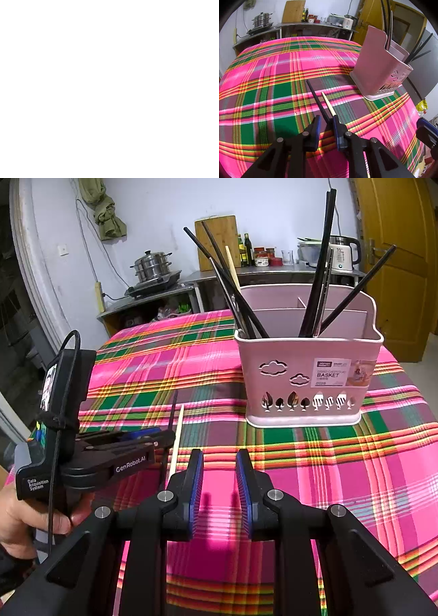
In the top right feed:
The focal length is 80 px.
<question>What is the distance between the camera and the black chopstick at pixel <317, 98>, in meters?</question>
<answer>The camera is 0.149 m from the black chopstick at pixel <317, 98>.</answer>
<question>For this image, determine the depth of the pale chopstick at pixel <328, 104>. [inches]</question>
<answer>It's about 5.6 in away.</answer>
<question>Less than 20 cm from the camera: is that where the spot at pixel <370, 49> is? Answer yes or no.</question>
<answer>Yes.</answer>
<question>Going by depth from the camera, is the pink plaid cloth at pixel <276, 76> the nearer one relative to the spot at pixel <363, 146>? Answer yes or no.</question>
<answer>No.</answer>
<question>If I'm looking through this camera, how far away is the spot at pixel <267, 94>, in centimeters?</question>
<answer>The spot at pixel <267, 94> sits about 13.2 cm away.</answer>
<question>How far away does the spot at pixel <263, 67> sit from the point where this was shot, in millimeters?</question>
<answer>Its depth is about 171 mm.</answer>
